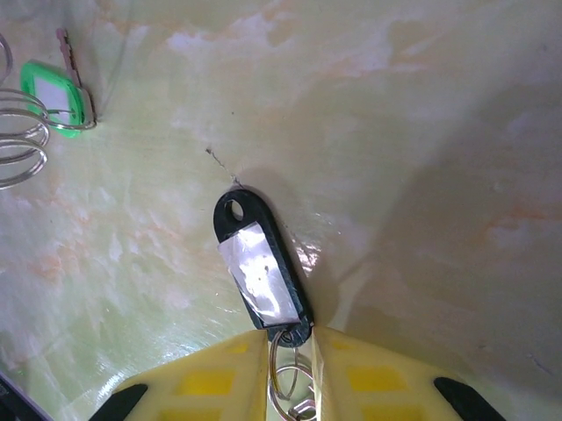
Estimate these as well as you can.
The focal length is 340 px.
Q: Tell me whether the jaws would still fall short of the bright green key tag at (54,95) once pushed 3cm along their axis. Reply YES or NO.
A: YES
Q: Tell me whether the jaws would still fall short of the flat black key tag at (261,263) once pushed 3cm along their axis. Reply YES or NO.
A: NO
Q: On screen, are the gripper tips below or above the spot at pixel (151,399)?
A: above
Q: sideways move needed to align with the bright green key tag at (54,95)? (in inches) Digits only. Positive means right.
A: -3.5
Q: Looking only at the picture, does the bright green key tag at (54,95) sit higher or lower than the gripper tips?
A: higher
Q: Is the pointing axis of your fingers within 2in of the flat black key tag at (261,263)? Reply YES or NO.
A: YES
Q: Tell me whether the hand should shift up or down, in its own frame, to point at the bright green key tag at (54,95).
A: up
